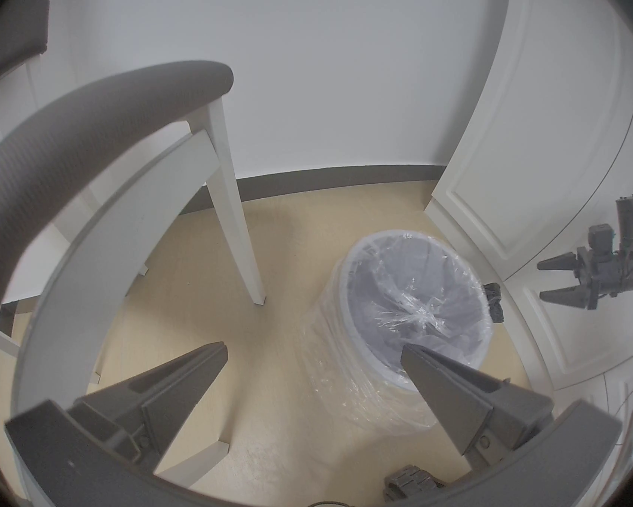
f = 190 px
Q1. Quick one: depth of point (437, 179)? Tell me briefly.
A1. Close to 90.7 cm.

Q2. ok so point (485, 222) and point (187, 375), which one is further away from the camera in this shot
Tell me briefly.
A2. Looks like point (485, 222).

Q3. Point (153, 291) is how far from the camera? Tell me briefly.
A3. Somewhere near 41.8 cm.

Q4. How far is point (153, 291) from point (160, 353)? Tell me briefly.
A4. Estimated: 17.2 cm.

